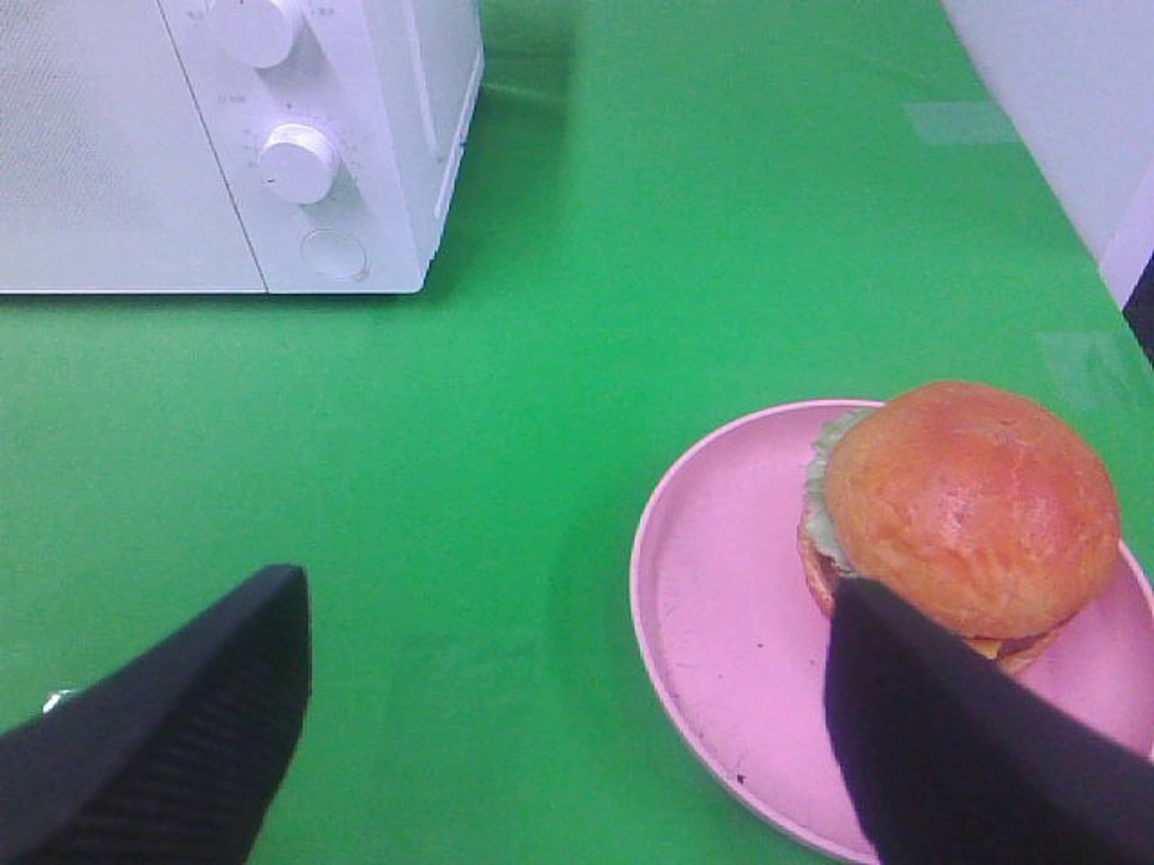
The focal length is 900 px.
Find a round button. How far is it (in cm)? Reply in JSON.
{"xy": [258, 31], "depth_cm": 39.7}
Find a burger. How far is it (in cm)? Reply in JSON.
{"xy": [956, 494], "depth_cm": 31.7}
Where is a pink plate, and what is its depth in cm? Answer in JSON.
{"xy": [731, 626], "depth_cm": 39.0}
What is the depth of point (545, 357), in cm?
50.7
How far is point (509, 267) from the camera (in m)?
0.56
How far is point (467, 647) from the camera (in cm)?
39.3
